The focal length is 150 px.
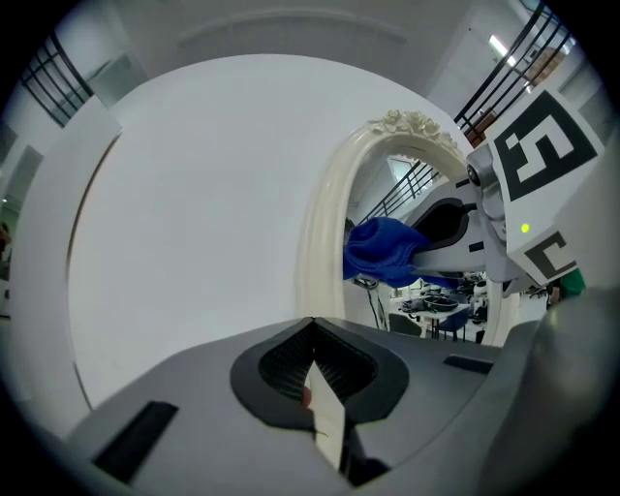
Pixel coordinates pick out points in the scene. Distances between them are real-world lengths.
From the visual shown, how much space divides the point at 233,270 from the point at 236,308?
40 mm

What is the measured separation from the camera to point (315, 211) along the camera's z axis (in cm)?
16.3

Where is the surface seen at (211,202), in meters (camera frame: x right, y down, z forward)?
(-0.126, -0.056, 0.161)

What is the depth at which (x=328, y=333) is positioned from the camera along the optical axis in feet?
0.28

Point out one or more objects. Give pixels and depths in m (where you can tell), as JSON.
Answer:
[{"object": "cloth", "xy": [380, 248], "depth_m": 0.129}, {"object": "mirror", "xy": [427, 301]}]

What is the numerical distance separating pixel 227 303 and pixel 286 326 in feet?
0.28

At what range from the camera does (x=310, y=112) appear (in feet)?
0.69

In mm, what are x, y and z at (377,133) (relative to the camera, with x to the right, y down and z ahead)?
(116, -199, 204)

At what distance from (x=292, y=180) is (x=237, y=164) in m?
0.08

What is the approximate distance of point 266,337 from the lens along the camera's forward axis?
7.5 centimetres

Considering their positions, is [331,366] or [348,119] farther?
[348,119]

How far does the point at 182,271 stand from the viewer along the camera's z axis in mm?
142

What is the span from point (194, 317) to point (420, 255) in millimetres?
247

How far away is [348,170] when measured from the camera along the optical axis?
0.590 feet

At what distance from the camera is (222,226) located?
0.507ft

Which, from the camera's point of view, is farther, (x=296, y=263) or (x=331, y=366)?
(x=296, y=263)

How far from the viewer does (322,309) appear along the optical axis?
14.0 cm

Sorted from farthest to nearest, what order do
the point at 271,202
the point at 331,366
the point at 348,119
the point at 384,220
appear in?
the point at 348,119 > the point at 271,202 > the point at 384,220 > the point at 331,366
